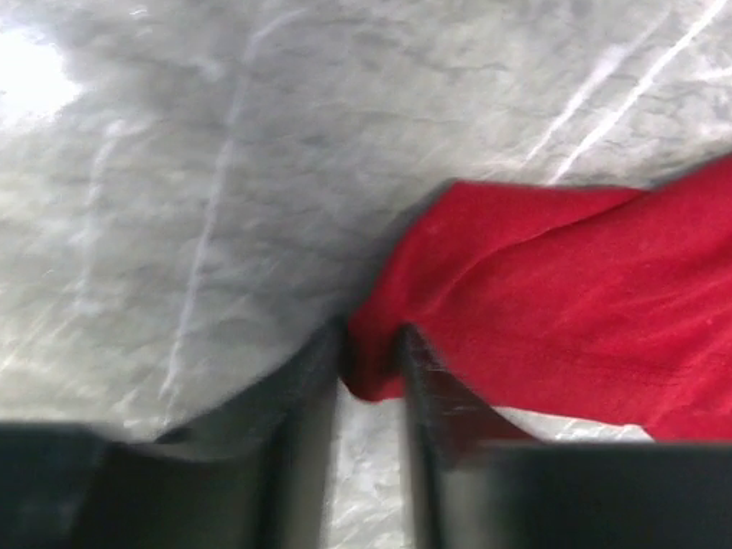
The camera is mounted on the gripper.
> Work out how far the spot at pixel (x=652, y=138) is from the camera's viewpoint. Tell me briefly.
I'd say 149 mm.
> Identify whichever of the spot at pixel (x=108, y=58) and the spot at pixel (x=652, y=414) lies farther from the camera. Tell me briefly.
The spot at pixel (x=652, y=414) is more distant.
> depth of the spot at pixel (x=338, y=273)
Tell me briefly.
Roughly 144 mm.
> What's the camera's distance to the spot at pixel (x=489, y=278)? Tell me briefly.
Around 153 mm.
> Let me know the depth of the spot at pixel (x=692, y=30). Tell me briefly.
134 mm or so.
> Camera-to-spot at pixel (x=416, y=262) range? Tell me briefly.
The spot at pixel (x=416, y=262) sits about 145 mm away.
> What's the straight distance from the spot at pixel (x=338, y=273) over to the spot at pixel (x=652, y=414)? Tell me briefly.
Estimated: 139 mm.
